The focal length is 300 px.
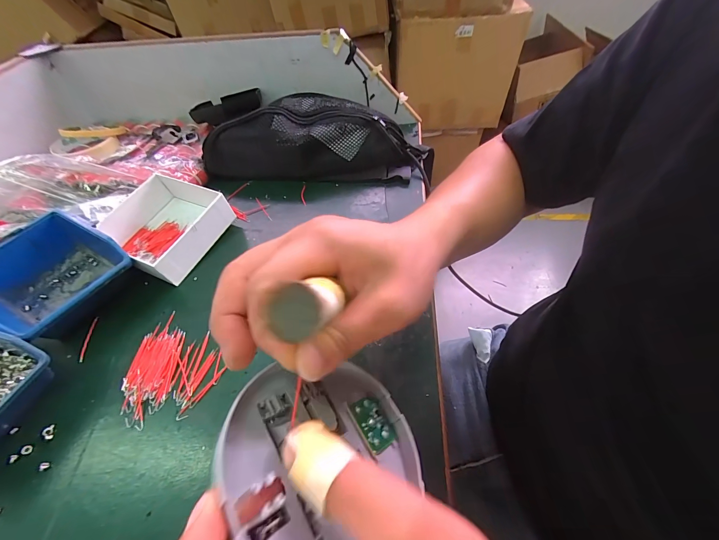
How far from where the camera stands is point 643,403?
25.6 centimetres

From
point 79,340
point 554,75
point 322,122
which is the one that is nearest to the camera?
point 79,340

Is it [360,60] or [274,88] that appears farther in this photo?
[274,88]

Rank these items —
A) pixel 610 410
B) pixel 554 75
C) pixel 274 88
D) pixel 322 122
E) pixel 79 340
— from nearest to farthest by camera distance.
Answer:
pixel 610 410 < pixel 79 340 < pixel 322 122 < pixel 274 88 < pixel 554 75

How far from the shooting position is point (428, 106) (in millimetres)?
1262

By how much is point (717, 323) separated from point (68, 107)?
869 millimetres

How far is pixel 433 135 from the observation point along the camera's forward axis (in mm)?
1375

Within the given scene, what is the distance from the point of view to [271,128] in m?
0.41

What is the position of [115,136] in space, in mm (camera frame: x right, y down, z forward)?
(-382, -208, 473)

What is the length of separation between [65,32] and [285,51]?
124.0 cm

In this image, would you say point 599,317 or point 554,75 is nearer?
point 599,317

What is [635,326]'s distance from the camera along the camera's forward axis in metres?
0.27

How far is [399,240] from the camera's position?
6.72 inches

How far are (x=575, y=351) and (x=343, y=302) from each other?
0.27m

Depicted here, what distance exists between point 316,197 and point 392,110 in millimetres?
205

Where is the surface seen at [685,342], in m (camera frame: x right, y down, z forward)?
(0.274, 0.060, 0.254)

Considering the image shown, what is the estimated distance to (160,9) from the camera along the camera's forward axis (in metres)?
1.10

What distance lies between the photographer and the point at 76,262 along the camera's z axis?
0.36 metres

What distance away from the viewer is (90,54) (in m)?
0.45

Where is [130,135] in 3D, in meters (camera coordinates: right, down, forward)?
(-0.367, -0.214, 0.483)

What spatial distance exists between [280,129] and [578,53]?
4.905ft

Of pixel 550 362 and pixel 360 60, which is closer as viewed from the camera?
pixel 550 362

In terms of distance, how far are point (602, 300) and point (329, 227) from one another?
27.8cm
